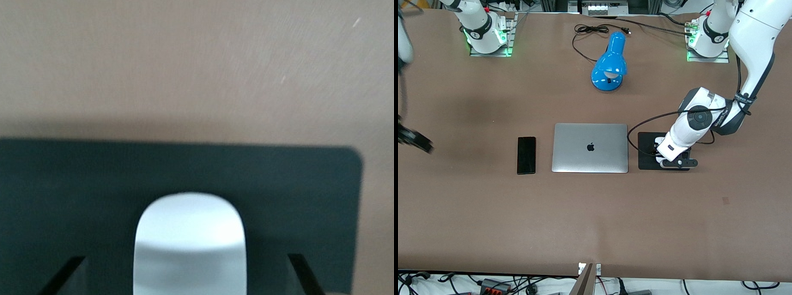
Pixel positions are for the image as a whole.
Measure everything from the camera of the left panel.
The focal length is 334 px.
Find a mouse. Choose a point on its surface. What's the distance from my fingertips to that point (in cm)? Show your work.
Where the fingertips would meet: pixel (189, 261), depth ~ 16.4 cm
Mouse: pixel (189, 273), depth ~ 17.4 cm
Ahead = object depth - fingertip depth = 17.4 - 16.4 = 1.0 cm
Right of the fingertips ~ -0.1 cm
Down from the fingertips ~ 1.0 cm
Straight-line distance = sqrt(ahead**2 + right**2 + down**2) = sqrt(1.0**2 + (-0.1)**2 + 1.0**2) = 1.4 cm
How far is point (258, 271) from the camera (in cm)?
19.0
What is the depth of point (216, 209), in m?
0.176
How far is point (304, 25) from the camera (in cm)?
17.2
